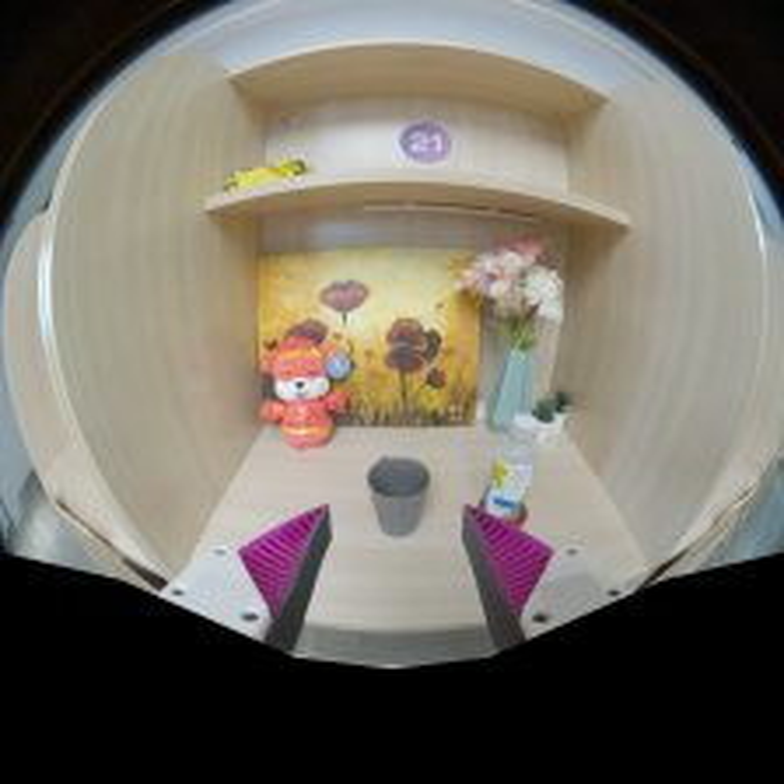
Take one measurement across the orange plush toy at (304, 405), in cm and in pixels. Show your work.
Actual span ≈ 22.3 cm
Edge pixels: (304, 341), (304, 449)
Apparent span = 449 − 341 = 108 px
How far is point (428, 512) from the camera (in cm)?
47.8
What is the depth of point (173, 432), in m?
0.365
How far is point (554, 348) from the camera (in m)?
0.731
